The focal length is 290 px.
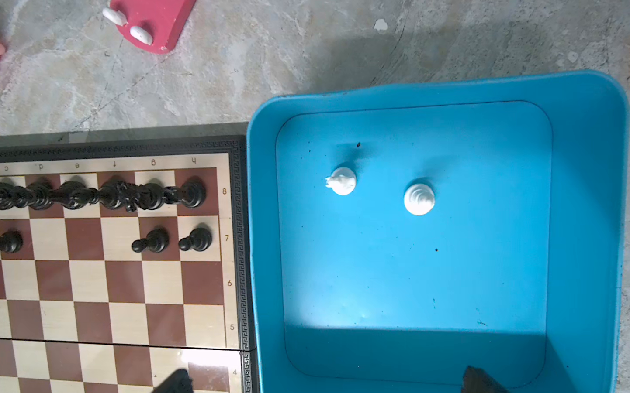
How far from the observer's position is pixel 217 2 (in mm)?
224

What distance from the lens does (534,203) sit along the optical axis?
190mm

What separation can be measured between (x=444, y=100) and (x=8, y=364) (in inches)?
15.33

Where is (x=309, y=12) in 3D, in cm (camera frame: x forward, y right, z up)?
(21.3, -0.3, 11.8)

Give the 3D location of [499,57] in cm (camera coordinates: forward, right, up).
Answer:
(19.4, 12.0, 8.4)

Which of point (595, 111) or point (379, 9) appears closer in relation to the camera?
point (595, 111)

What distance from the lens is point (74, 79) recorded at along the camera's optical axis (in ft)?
0.805

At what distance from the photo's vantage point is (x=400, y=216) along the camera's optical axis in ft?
0.670

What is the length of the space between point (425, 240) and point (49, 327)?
301mm

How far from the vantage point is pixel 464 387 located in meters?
0.087

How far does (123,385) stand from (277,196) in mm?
188

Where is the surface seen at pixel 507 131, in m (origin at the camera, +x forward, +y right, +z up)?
(0.191, 0.126, 0.039)

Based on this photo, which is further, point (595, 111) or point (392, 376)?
point (392, 376)

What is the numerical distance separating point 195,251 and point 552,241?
244 millimetres

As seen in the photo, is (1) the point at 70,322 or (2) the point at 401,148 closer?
(2) the point at 401,148

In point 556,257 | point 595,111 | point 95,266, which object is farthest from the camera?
point 95,266

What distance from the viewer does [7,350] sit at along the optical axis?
247 millimetres

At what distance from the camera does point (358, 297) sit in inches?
8.31

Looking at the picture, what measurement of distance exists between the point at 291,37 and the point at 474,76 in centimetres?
12.7

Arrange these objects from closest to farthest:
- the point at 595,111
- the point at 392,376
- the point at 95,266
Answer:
1. the point at 595,111
2. the point at 392,376
3. the point at 95,266

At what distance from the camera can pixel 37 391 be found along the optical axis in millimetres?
245

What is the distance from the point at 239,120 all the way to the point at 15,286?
8.76 inches

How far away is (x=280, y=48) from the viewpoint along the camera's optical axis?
0.217 m
